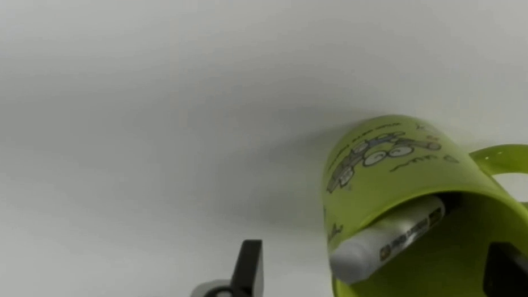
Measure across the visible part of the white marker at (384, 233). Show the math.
True size ≈ 1.4 cm
Edges: (376, 222), (399, 253)
Apparent size = √((399 - 376)² + (253 - 222)²) = 39 px
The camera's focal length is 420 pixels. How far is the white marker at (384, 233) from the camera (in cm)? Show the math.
Distance = focal length × true size / apparent size = 420 × 1.4 / 39 = 15.1 cm
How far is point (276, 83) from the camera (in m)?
0.226
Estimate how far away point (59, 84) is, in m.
0.225
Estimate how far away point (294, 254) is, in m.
0.280
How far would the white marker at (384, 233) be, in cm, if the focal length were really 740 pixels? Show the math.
Distance = focal length × true size / apparent size = 740 × 1.4 / 39 = 26.6 cm
